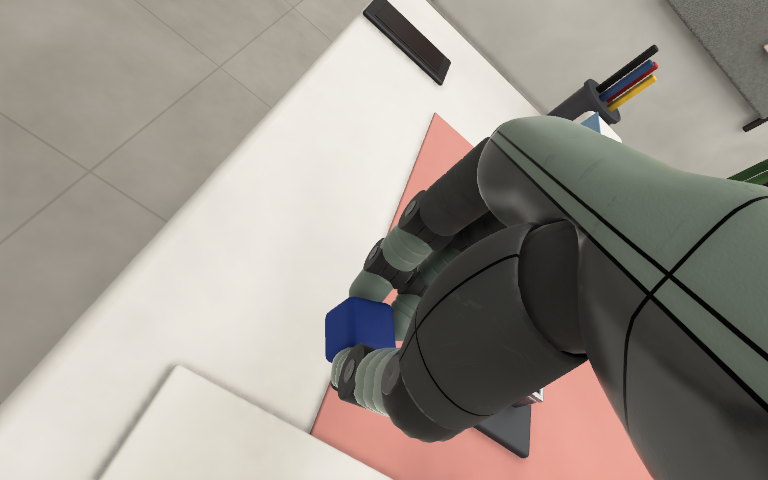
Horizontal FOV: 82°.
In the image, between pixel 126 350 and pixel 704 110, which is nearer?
pixel 126 350

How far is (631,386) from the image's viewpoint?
7.0 cm

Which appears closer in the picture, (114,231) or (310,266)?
(310,266)

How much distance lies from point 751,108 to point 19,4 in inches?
142.42

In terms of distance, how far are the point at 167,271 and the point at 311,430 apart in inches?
5.69

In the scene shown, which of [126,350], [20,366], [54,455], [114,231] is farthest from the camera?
[114,231]

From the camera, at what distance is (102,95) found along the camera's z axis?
116.2cm

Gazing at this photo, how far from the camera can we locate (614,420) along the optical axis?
1.711 feet

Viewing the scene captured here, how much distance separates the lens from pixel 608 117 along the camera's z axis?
768 millimetres

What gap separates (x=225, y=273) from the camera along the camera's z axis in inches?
12.50

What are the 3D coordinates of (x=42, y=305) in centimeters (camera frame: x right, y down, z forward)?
(-68.1, 13.1, 87.9)

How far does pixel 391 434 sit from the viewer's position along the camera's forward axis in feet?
1.097

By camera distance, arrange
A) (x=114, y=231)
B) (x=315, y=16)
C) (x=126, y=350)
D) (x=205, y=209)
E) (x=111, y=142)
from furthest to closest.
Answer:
(x=315, y=16) > (x=111, y=142) > (x=114, y=231) > (x=205, y=209) > (x=126, y=350)

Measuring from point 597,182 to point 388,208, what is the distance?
0.370 metres

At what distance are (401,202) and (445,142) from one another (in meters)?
0.155

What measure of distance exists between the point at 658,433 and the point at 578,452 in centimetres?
46.3

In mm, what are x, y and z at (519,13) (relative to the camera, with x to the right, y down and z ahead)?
(839, -1403, 2731)

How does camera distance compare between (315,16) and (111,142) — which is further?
(315,16)

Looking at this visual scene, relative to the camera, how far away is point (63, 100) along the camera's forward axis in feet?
3.587

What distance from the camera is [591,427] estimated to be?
488 millimetres

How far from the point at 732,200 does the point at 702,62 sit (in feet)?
10.998

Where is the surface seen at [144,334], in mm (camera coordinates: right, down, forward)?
(-146, 58, 268)

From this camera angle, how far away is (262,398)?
11.54 inches
